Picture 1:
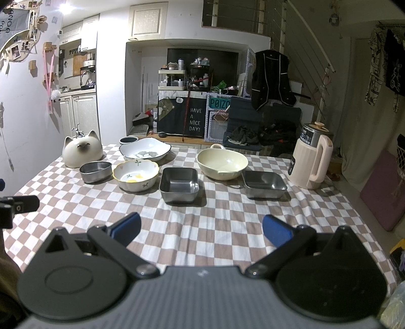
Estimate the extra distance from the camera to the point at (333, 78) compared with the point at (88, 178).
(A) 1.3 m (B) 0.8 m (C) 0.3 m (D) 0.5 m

A

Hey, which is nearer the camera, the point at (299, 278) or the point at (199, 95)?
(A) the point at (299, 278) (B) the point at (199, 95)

A

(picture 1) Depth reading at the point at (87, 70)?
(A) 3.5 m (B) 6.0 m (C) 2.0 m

C

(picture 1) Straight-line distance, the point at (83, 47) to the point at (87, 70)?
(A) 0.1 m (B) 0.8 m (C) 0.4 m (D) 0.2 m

C

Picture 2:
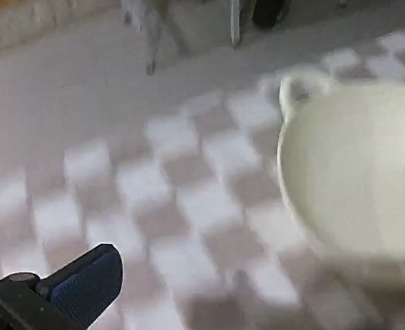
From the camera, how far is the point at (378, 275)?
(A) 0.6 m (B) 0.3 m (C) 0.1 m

B

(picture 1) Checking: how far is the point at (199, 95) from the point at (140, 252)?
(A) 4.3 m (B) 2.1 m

B

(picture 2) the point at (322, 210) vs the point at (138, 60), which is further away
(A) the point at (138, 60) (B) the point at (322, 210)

A

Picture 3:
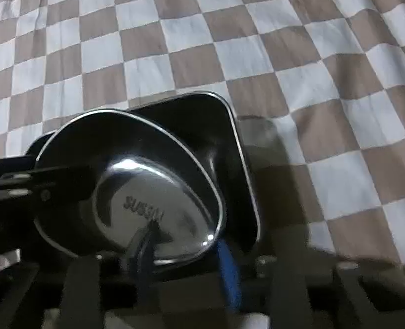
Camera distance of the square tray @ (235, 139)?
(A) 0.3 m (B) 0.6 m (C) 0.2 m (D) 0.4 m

C

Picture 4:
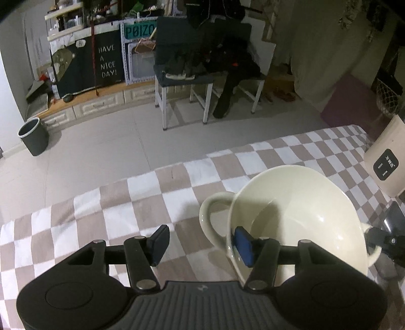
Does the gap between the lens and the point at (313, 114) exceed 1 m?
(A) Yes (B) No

A

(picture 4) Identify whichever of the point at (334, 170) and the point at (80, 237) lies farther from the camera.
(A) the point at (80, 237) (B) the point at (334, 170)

B

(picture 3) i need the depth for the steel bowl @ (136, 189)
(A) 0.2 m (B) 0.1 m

A

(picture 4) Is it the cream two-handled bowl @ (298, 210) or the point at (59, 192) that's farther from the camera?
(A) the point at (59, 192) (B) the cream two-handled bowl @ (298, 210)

A

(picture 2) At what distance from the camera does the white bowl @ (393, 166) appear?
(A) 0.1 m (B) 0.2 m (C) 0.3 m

C

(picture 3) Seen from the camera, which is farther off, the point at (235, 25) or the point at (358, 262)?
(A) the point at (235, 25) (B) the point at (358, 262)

A

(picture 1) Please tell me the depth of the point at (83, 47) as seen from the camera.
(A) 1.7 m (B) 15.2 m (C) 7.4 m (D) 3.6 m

A

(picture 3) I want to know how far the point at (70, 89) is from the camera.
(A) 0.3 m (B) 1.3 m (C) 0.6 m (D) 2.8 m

A

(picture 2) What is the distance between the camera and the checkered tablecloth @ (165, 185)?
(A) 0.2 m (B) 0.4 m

B

